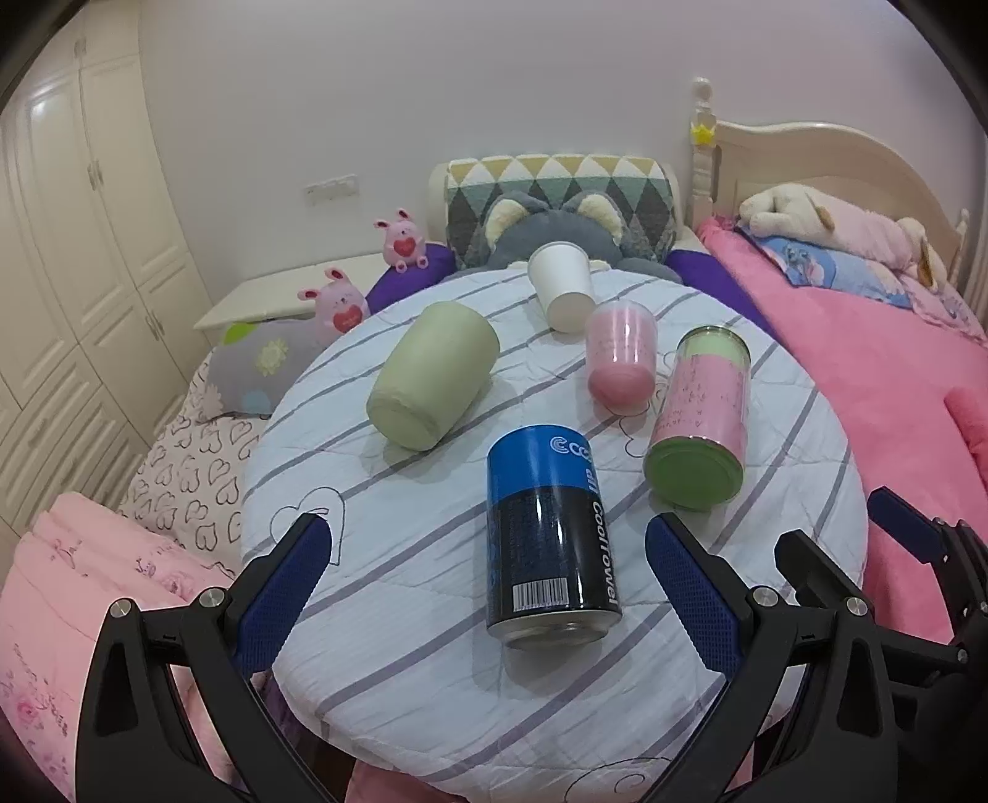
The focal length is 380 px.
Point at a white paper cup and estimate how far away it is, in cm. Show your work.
Pixel: (557, 266)
Edges: (536, 292), (591, 283)
Span in the image = √((591 − 536)² + (292 − 283)²) = 56 px
True span ≈ 5.5 cm
Distance = focal length × true span ÷ span in the image = 380 × 5.5 ÷ 56 = 37.3 cm
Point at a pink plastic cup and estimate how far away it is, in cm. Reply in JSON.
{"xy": [622, 333], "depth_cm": 26.7}
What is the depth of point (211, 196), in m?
1.148
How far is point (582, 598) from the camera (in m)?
0.138
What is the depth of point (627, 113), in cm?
83.0
